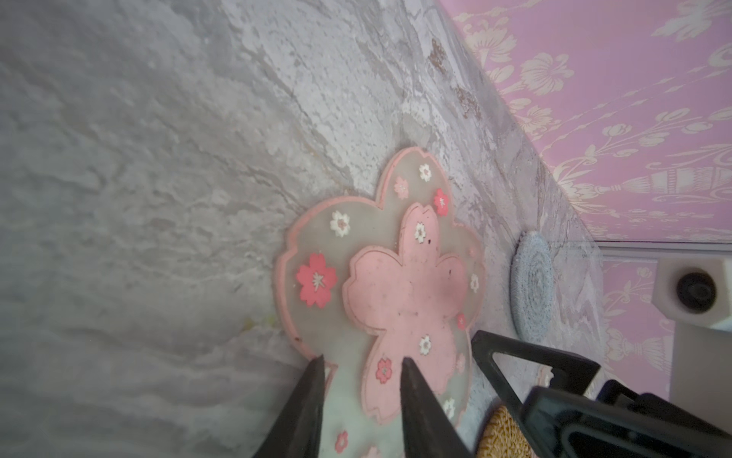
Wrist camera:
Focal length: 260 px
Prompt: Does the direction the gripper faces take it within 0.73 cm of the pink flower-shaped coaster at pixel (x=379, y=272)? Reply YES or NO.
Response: NO.

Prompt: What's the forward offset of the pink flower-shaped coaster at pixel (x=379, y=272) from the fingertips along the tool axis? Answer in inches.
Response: 1.5 in.

